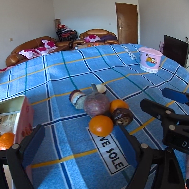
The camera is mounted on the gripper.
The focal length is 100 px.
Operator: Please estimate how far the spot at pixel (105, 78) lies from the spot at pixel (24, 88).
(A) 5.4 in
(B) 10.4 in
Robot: (B)
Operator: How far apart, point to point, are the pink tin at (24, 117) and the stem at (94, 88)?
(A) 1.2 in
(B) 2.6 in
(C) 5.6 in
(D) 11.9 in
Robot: (C)
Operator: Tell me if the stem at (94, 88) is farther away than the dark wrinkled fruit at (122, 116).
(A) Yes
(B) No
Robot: (A)
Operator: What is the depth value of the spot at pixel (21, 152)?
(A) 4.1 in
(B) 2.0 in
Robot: (B)
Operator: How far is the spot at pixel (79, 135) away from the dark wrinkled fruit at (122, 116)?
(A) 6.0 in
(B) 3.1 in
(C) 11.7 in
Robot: (B)
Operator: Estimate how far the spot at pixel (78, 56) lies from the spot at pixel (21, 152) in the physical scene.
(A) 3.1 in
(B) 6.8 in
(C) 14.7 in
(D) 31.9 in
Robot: (C)
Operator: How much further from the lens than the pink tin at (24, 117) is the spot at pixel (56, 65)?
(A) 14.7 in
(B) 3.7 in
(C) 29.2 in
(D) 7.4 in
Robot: (D)
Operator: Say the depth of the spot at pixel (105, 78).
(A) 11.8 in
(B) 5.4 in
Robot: (A)
